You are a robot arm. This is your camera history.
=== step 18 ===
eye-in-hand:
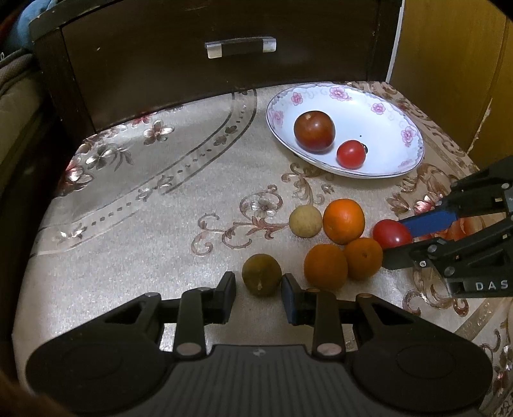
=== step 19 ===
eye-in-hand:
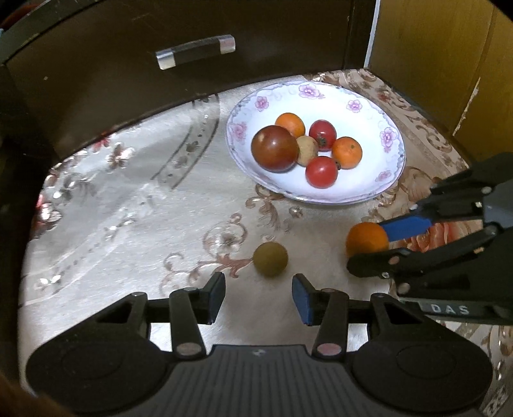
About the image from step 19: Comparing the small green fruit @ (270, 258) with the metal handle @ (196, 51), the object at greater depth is the metal handle.
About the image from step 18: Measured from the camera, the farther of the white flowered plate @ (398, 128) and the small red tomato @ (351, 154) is the white flowered plate.
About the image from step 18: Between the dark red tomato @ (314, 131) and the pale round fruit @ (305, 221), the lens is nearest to the pale round fruit.
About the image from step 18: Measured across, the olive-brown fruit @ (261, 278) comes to 26 mm.
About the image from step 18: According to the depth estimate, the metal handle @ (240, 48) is 237 mm from the camera.
